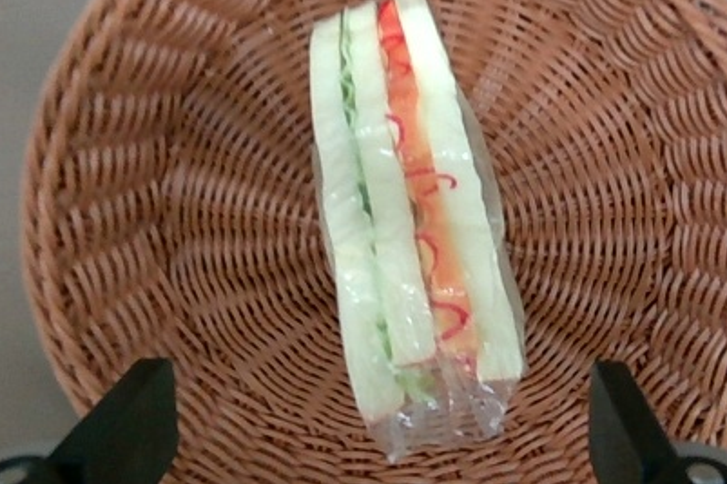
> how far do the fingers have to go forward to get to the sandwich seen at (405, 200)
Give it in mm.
approximately 56mm
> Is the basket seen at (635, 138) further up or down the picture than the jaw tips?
up
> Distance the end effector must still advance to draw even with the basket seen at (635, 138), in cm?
approximately 13.7cm
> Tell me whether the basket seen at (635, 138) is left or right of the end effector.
right
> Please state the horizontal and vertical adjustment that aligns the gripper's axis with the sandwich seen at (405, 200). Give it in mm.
right 2mm, up 27mm
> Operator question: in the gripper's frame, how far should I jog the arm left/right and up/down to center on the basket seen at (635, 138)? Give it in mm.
right 94mm, up 34mm
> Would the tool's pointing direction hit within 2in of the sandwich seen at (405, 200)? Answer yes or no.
yes
